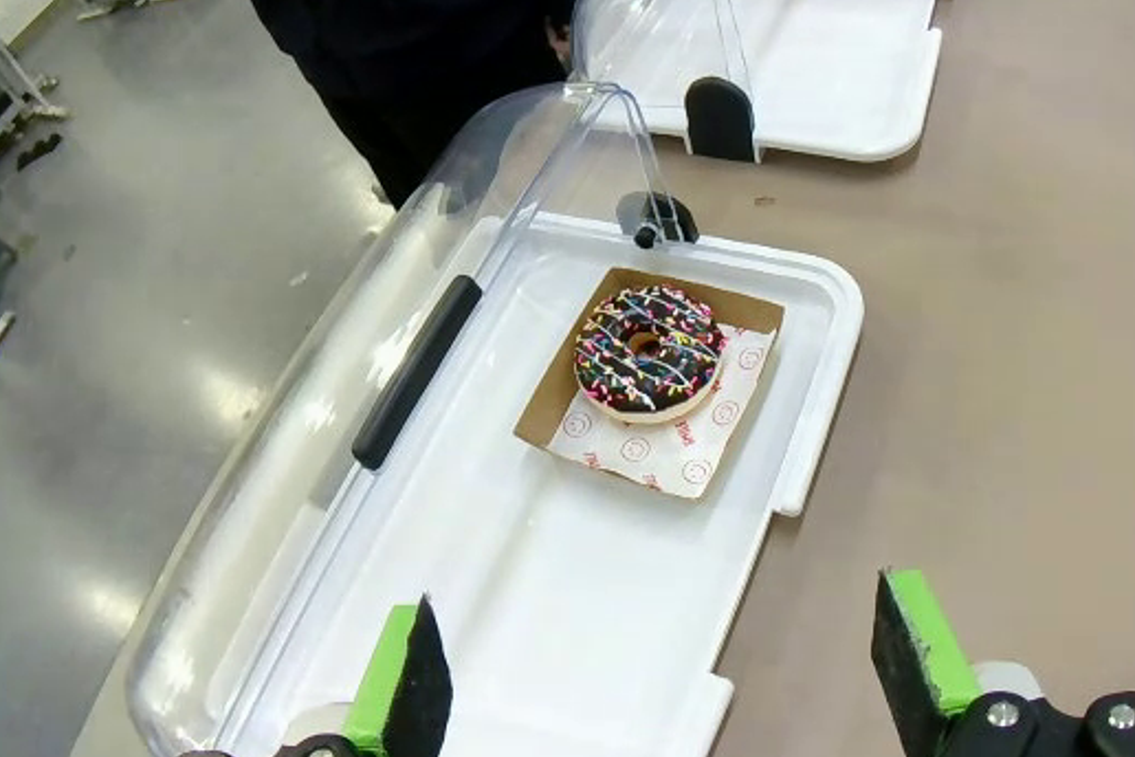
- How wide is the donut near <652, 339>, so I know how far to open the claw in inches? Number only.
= 3.6
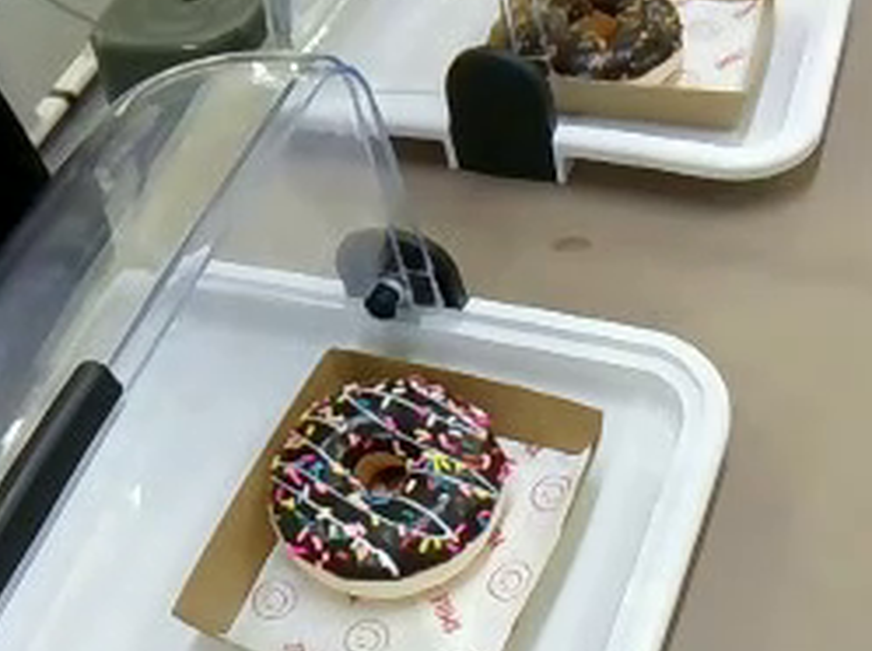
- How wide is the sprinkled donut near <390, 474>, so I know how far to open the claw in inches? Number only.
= 3.6
